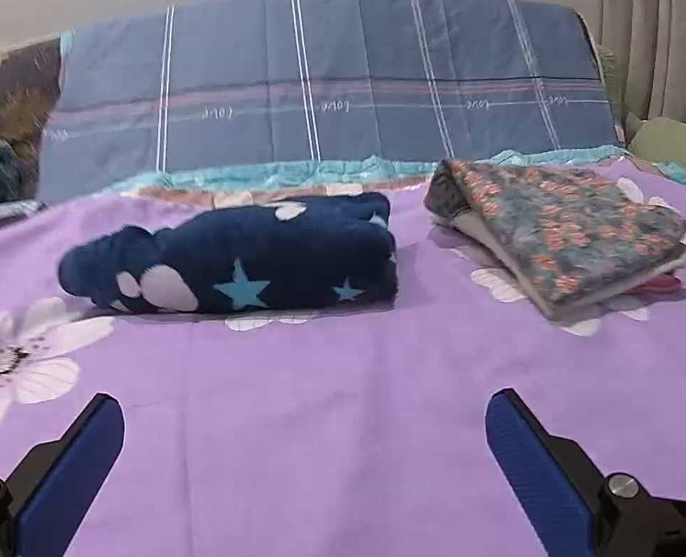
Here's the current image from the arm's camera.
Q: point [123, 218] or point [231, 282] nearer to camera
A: Point [231, 282]
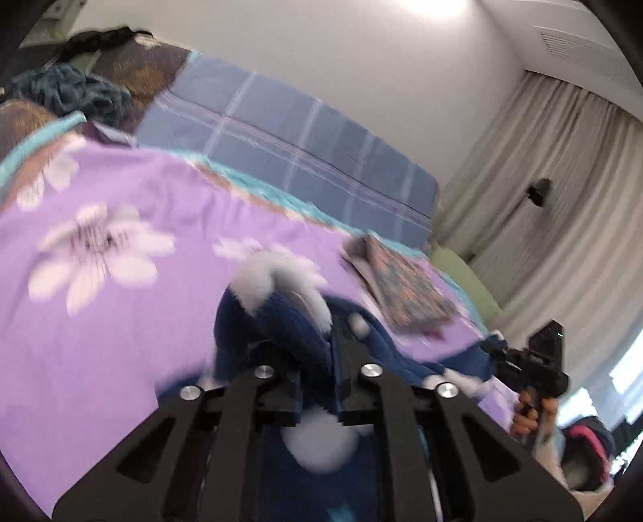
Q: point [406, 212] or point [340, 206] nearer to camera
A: Point [340, 206]
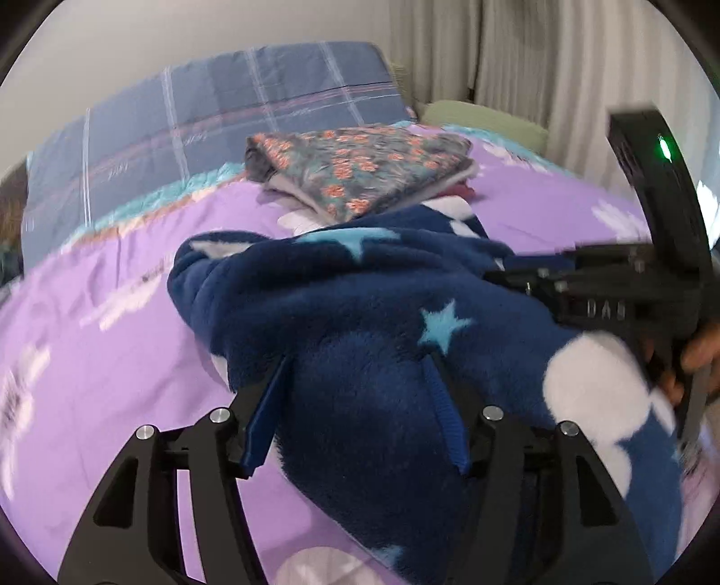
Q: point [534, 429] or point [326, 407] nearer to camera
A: Point [534, 429]
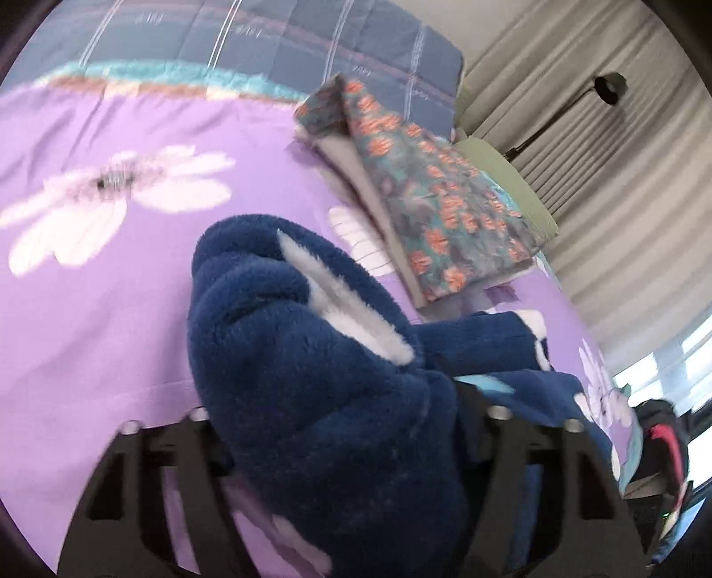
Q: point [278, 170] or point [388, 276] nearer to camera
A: Point [388, 276]
